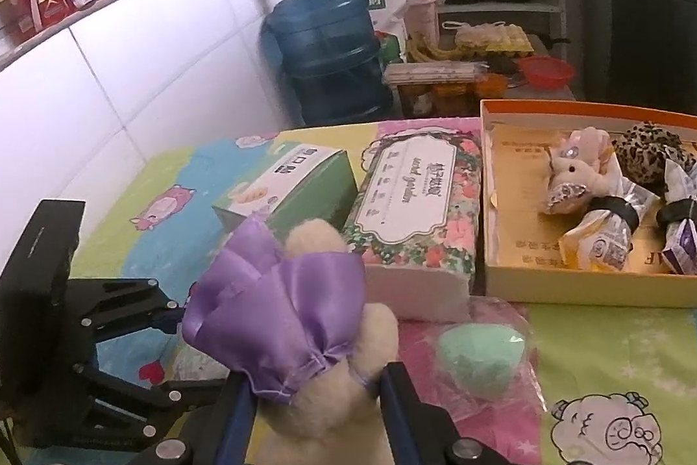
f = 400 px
Operator: I want a half-size crop that excludes the part of the orange-rimmed tray seen at (649, 285). Which half do I discard, left or right?
Robot: Right
Operator: Scanning the photo from its right edge to its left, does the centre come after or before the orange-rimmed tray seen at (649, 285)?
Robot: After
